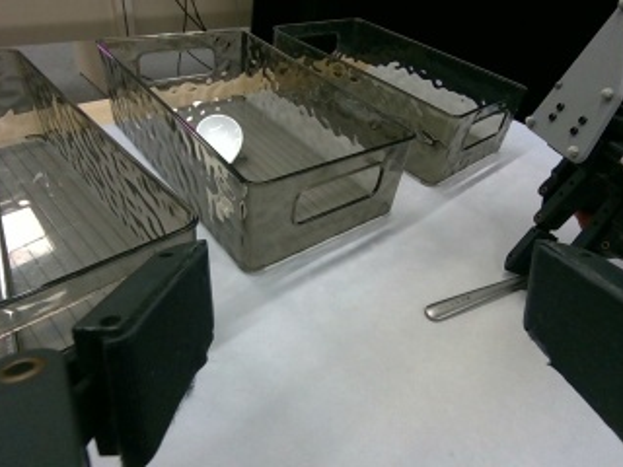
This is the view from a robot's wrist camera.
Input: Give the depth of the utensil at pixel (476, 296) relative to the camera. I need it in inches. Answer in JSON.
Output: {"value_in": 12.0}
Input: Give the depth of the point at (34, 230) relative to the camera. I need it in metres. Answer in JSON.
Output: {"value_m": 0.301}
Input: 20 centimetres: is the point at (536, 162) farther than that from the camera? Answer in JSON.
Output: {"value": true}
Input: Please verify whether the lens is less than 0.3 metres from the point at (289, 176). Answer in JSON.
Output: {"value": true}
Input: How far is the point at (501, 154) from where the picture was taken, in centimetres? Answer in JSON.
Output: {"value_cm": 48.7}
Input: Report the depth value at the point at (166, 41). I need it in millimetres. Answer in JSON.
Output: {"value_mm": 425}
